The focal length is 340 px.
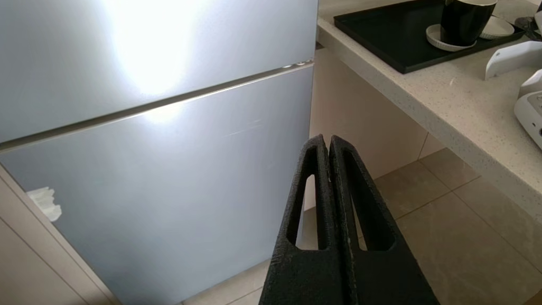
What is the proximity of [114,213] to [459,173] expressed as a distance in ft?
4.717

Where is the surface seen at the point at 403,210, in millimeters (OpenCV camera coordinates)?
(562, 245, 1400)

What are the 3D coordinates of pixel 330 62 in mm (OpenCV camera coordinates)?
(163, -241, 909)

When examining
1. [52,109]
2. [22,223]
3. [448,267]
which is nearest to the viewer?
[52,109]

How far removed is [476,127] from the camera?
0.502 m

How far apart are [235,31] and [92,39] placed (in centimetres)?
23.0

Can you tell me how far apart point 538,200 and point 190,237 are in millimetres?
800

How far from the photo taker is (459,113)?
526 mm

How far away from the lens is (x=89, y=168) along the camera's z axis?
679 mm

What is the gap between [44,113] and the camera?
579mm

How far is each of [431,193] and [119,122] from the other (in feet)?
4.247

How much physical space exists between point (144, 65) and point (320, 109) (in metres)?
0.535

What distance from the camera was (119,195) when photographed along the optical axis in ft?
2.459

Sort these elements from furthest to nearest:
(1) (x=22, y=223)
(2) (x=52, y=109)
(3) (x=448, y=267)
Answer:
(3) (x=448, y=267)
(1) (x=22, y=223)
(2) (x=52, y=109)

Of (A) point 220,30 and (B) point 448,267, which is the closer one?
(A) point 220,30

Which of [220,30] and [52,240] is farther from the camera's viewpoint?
[52,240]

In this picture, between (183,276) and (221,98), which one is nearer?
(221,98)

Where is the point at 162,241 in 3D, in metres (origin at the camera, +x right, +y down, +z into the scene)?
(-0.278, 0.230, 0.909)

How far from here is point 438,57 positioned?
24.63 inches

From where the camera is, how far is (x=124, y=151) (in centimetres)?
69.0

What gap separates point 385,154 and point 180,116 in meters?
0.884

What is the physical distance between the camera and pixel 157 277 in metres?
1.003

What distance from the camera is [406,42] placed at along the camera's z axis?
0.691 m
